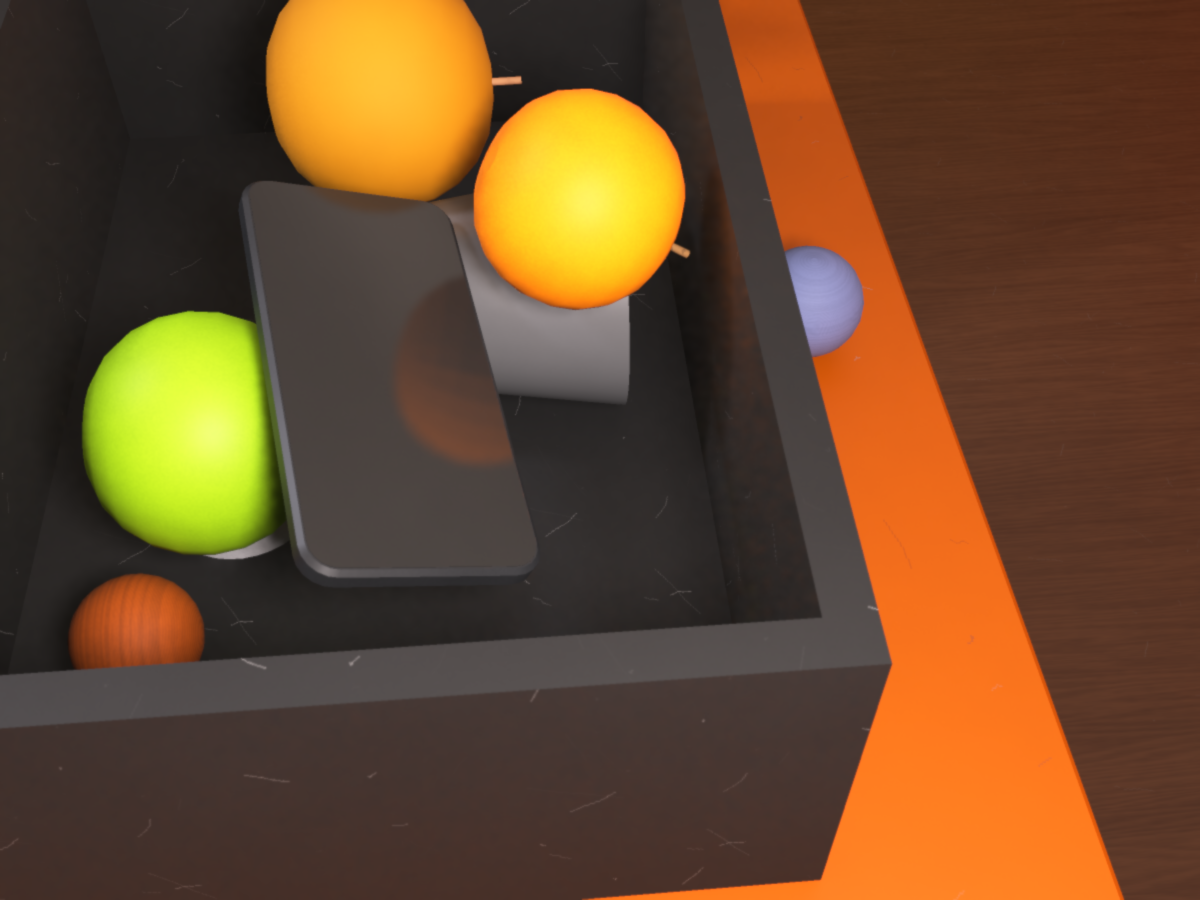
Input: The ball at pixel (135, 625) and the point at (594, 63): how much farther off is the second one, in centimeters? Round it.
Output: 20 centimetres
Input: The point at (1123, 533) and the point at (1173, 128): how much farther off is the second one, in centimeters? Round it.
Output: 47 centimetres
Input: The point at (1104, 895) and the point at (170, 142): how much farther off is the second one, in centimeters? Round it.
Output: 22 centimetres
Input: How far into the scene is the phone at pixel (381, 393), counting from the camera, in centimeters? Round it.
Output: 39 centimetres
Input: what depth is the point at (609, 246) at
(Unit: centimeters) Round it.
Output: 38 centimetres
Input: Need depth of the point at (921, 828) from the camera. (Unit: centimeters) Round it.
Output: 40 centimetres
